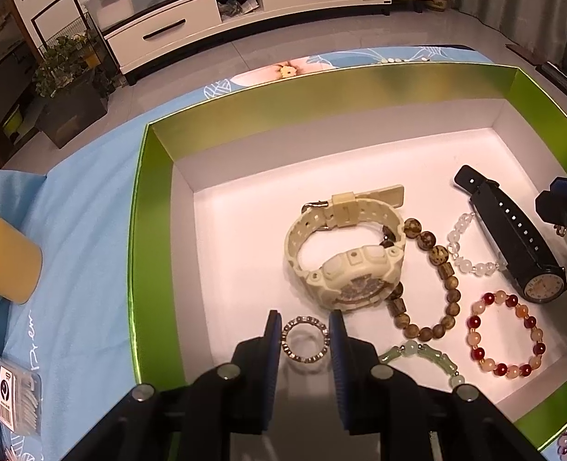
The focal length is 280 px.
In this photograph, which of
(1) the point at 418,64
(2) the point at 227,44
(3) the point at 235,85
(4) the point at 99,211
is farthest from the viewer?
(2) the point at 227,44

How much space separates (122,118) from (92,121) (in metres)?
0.25

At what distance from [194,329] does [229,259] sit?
0.05 metres

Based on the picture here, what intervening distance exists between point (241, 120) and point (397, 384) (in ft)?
0.51

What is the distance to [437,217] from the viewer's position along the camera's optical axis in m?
0.17

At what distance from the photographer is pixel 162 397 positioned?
6.8cm

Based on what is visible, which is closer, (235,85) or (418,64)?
(418,64)

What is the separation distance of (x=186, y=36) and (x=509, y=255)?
164.3 centimetres

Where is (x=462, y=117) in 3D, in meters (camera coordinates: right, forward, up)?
(0.144, 0.184, 0.095)

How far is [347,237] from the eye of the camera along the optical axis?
170 mm

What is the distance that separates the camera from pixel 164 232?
138 millimetres

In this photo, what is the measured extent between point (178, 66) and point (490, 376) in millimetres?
1695

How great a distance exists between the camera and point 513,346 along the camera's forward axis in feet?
0.39

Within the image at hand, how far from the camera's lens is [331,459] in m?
0.11

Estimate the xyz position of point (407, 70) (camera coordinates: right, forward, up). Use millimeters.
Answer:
(76, 145, 102)

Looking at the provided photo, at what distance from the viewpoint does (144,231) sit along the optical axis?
117 millimetres

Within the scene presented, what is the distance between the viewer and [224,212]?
0.19 metres

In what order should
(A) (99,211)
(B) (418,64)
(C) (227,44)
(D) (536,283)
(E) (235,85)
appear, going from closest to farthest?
1. (D) (536,283)
2. (B) (418,64)
3. (A) (99,211)
4. (E) (235,85)
5. (C) (227,44)

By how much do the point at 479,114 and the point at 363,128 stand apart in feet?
0.36

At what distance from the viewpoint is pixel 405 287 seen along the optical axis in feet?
0.49

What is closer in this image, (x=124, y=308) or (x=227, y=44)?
(x=124, y=308)

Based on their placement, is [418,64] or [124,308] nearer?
[418,64]

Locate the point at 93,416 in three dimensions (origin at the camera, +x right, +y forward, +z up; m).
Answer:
(-0.137, 0.133, -0.126)
